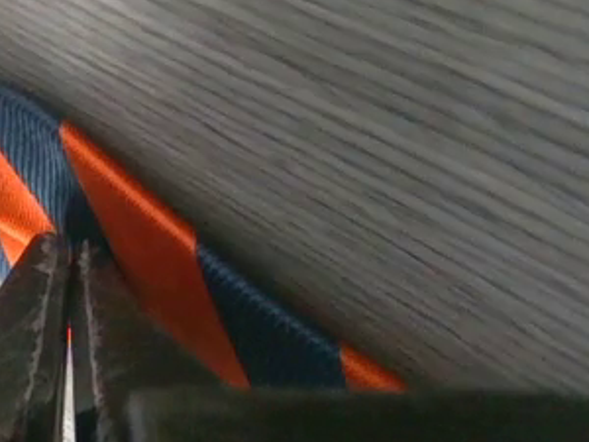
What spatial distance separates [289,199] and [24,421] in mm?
55

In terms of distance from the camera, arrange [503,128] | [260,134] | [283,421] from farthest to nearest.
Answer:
[260,134]
[503,128]
[283,421]

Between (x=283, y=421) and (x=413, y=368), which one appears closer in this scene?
(x=283, y=421)

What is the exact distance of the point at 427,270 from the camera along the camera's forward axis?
4.23 inches

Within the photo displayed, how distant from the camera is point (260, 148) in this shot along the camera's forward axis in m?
0.114

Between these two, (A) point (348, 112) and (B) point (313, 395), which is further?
(A) point (348, 112)

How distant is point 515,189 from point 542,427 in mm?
60

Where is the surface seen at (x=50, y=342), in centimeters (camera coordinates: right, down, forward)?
(-2.7, 1.4, 9.4)

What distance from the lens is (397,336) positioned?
11.6 centimetres

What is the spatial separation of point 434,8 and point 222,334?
0.060 metres

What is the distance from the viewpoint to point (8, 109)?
13.3 cm

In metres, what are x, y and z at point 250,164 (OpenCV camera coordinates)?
(-0.006, -0.008, 0.116)

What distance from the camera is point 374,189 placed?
10.6cm

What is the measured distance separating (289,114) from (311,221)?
15 millimetres

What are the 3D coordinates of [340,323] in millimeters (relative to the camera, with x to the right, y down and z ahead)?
(5, 14, 121)

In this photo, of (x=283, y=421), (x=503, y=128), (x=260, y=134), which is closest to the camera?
(x=283, y=421)

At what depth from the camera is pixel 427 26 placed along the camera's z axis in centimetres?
9.1

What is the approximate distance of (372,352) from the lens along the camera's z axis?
0.120 meters

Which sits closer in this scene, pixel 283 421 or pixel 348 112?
pixel 283 421

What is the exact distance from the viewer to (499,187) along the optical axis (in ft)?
0.315

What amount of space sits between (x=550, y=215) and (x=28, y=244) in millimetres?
88

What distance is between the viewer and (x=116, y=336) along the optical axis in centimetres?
9.5

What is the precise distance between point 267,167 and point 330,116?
0.047ft
